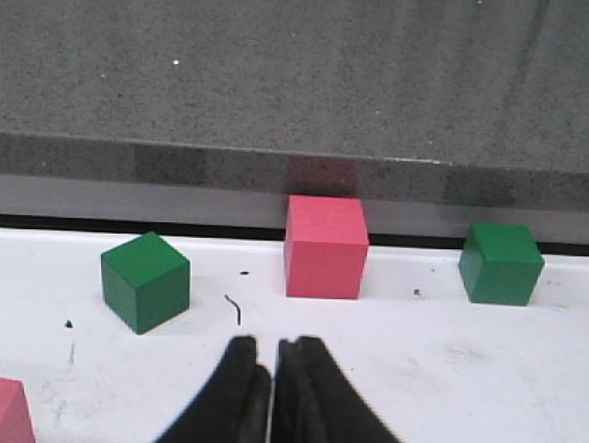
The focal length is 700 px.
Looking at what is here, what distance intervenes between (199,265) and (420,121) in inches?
9.25

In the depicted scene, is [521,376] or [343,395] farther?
[521,376]

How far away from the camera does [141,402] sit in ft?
1.547

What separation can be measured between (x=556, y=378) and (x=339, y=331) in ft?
0.544

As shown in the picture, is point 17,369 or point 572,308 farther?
point 572,308

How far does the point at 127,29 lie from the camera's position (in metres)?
0.726

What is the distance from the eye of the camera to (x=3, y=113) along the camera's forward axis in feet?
1.866

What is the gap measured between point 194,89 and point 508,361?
0.356 metres

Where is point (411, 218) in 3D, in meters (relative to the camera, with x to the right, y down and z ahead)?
(0.104, -0.002, 0.618)

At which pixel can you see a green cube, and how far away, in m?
[145,282], 0.494 m

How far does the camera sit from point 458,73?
2.371ft

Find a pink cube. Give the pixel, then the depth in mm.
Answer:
[326, 247], 536 mm

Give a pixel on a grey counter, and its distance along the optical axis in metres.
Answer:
(253, 47), 0.723 metres

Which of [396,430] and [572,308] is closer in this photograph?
[396,430]

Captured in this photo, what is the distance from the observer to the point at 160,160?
0.568 meters

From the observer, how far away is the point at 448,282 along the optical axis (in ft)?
1.977

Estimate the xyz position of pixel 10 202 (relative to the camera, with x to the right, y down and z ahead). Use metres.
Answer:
(-0.242, -0.016, 0.593)

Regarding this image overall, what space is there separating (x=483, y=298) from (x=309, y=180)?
174mm

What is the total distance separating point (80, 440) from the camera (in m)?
0.443

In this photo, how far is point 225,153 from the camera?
56.5 cm
